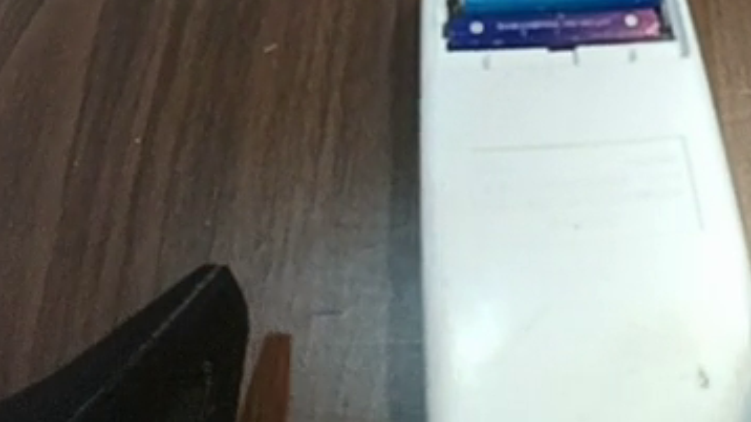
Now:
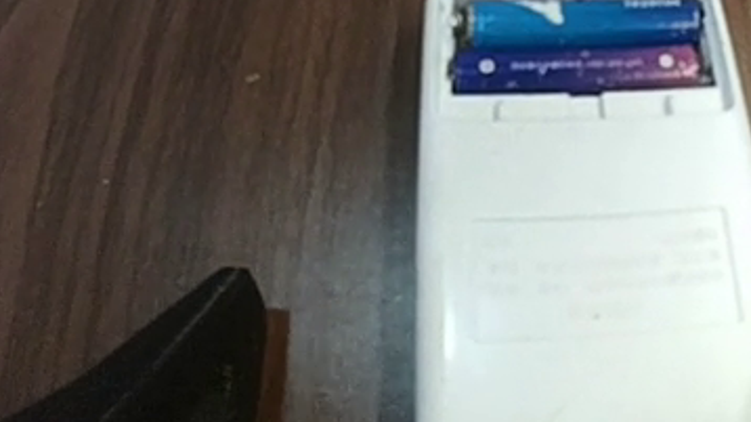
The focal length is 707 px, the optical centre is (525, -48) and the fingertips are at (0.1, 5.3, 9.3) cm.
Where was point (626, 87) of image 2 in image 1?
[596, 42]
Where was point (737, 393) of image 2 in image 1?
[701, 289]
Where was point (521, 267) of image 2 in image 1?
[510, 187]
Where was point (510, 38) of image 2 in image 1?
[496, 6]
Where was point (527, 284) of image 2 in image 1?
[516, 201]
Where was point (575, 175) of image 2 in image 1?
[555, 112]
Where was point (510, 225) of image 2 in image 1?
[500, 153]
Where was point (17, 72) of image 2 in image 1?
[52, 50]
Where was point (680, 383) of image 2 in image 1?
[652, 282]
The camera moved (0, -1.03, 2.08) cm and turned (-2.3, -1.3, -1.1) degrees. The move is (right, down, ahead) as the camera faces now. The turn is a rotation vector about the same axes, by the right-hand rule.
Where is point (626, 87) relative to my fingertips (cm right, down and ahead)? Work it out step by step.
Same point in image 1: (596, 42)
Lens distortion: small
With the camera's turn undone = (596, 42) rotated by (2.3, 1.3, 1.1) degrees = (610, 15)
Shift in y = 15 - 87 = -72 px
Pixels from centre = 15 - (-48) = 63 px
Depth = (focal length · move down - pixels from centre · move ahead) / shift = (707 · (-1.03) - 63 · 2.08) / (-72) = (-728.21 - 131.04) / (-72) = -859.25 / (-72) = 11.9 cm
Right of the camera = (x - centre x) · depth / focal length = (626 - 525) · 11.9 / 707 = 1.7 cm
Down from the camera = (y - centre y) · depth / focal length = (87 - (-48)) · 11.9 / 707 = 2.3 cm
Offset = (right, down, depth) - fingertips = (1.7, 2.3, 11.9) - (0.1, 5.3, 9.3) = (1.6, -3.0, 2.6) cm
If I closed now, would that point be between the fingertips? no
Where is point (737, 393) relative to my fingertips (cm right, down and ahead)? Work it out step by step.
Same point in image 1: (701, 289)
Lens distortion: too large to triangulate
Depth by eye ≈ 8.0 cm
Right of the camera ≈ 2.9 cm
Down from the camera ≈ 6.0 cm
Offset = (right, down, depth) - fingertips = (2.9, 6.0, 8.0) - (0.1, 5.3, 9.3) = (2.8, 0.7, -1.3) cm
If I closed now, would that point be between the fingertips? maybe
